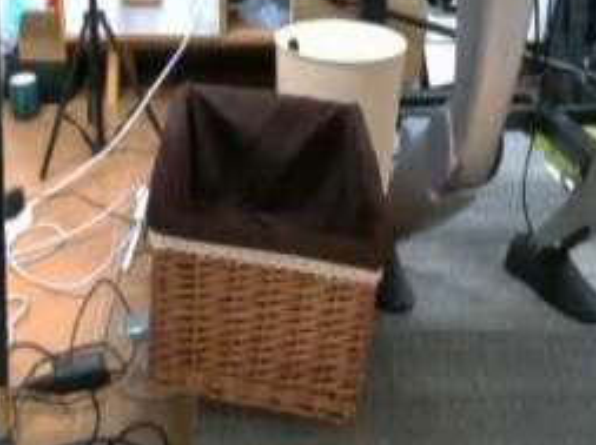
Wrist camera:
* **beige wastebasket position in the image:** (338, 62)
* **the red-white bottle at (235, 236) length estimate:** no red-white bottle in this image
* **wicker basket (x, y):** (267, 267)
